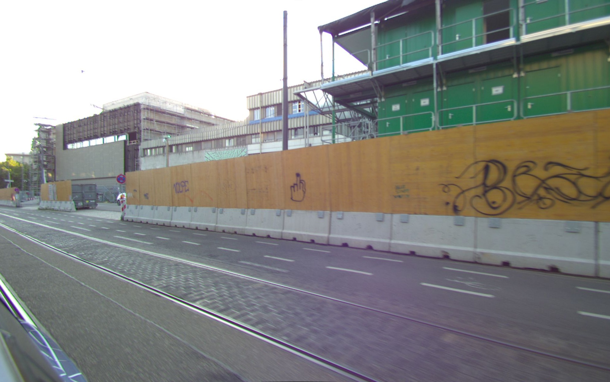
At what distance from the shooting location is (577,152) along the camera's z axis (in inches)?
236

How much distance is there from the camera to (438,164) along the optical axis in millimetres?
7587

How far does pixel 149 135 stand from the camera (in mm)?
65232

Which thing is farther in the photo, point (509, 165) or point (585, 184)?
point (509, 165)

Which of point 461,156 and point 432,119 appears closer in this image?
point 461,156

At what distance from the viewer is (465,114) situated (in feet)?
38.6

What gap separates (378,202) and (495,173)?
2855 mm

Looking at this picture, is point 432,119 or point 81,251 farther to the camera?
point 432,119

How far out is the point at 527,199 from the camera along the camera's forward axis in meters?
6.51

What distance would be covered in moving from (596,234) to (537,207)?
0.99 metres

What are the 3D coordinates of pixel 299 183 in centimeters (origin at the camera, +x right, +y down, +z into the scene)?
(-4, -21, 1050)

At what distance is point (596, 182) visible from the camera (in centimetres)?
584

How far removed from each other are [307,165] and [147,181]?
39.2ft

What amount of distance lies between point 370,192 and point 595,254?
4714 mm

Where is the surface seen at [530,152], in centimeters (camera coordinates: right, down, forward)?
(469, -73, 646)

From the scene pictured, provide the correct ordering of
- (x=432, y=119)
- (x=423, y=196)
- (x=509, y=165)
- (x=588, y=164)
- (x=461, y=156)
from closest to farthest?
(x=588, y=164), (x=509, y=165), (x=461, y=156), (x=423, y=196), (x=432, y=119)

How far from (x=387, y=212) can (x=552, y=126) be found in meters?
3.90

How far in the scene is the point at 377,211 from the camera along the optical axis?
868 centimetres

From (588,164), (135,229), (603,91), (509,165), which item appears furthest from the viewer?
(135,229)

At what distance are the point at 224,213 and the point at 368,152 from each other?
7054mm

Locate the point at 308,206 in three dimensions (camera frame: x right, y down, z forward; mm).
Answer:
(247, 522, 10306)

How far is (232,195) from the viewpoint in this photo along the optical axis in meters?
12.9

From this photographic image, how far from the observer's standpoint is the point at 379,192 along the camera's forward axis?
864 centimetres
